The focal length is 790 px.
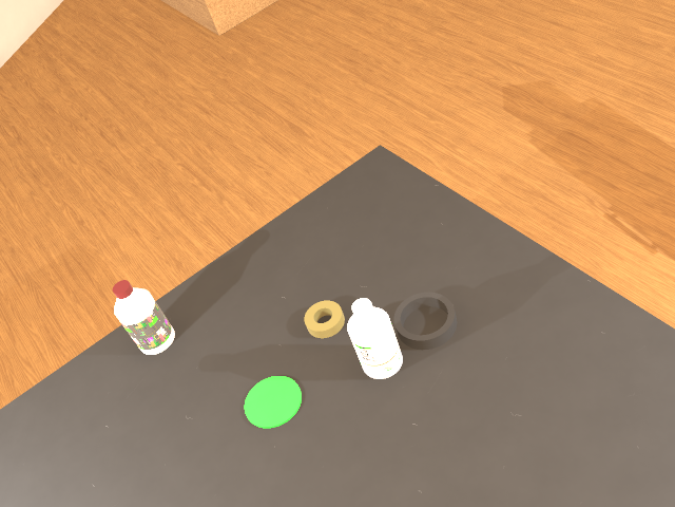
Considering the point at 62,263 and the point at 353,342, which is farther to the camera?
the point at 62,263

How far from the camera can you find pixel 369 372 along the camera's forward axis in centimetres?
121.2

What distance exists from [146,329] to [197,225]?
4.728ft

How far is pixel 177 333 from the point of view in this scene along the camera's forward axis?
4.577 feet

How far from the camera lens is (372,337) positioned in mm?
1147

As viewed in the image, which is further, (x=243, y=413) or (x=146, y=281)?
(x=146, y=281)

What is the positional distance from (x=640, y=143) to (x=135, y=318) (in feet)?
5.822

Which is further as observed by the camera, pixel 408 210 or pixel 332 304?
pixel 408 210

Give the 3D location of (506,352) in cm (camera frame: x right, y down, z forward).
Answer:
(25.4, 14.8, 119.0)

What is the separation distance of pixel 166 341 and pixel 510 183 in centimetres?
144.5

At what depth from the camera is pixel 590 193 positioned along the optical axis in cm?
236.6

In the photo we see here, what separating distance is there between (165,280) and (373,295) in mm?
1403

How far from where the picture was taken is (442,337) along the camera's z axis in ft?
4.002

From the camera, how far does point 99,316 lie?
2.556 metres

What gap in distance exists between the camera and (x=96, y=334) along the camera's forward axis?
2.503 metres

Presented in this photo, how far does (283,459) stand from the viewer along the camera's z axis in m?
1.163

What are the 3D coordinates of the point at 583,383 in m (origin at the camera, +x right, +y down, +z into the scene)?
(0.348, 0.184, 1.120)
